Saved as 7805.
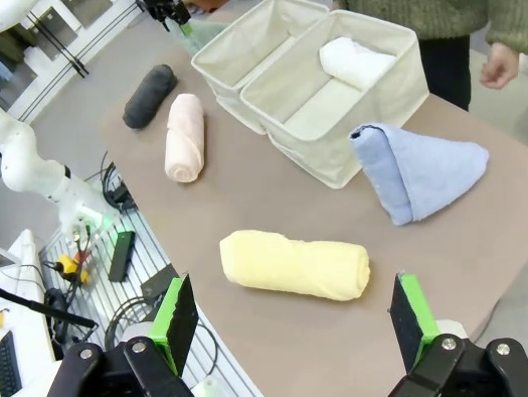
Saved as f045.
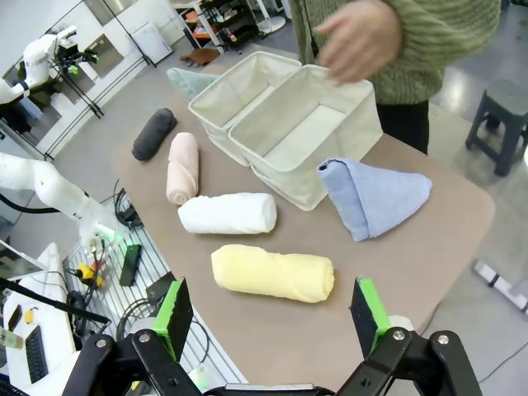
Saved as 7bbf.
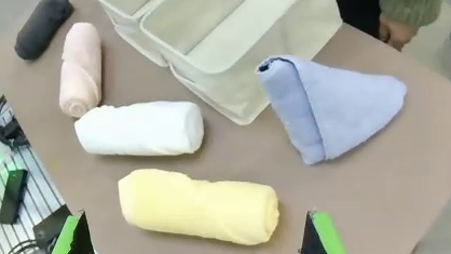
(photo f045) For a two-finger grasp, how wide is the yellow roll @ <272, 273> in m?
Something like 0.079 metres.
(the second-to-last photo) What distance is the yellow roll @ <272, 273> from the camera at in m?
0.517 metres from the camera.
